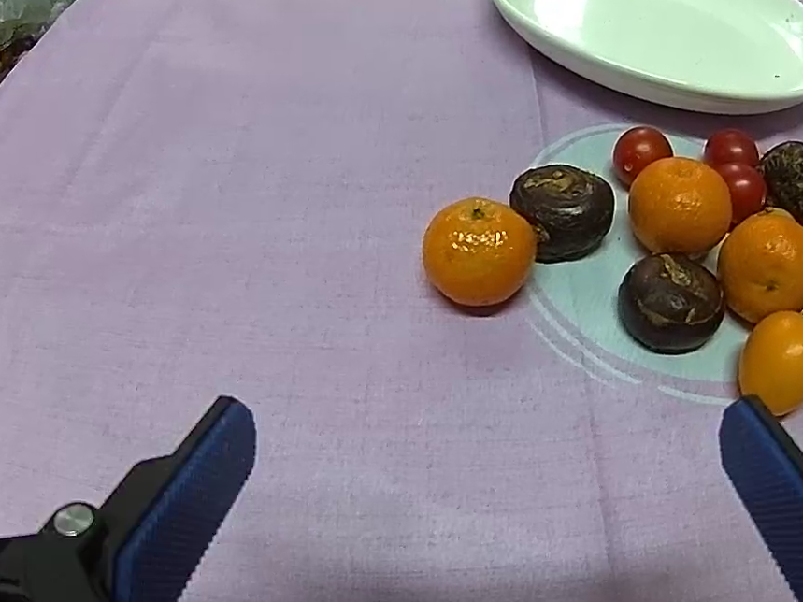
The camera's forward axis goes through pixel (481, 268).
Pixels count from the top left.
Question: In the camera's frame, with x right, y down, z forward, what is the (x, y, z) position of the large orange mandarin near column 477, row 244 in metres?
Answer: (-0.003, 0.003, 0.208)

